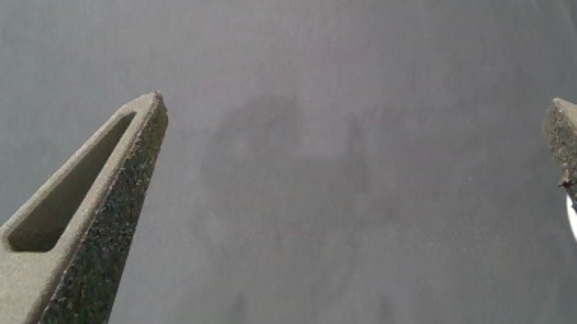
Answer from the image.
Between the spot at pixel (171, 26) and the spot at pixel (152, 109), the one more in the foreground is the spot at pixel (152, 109).
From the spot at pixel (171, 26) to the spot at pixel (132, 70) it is 5.6 cm.
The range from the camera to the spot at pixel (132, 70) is 44.4 cm.
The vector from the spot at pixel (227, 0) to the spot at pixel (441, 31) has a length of 20.7 cm.
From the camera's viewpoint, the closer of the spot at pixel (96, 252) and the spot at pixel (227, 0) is the spot at pixel (96, 252).
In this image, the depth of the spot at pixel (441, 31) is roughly 45.4 cm.
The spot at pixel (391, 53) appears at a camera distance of 44.6 cm.
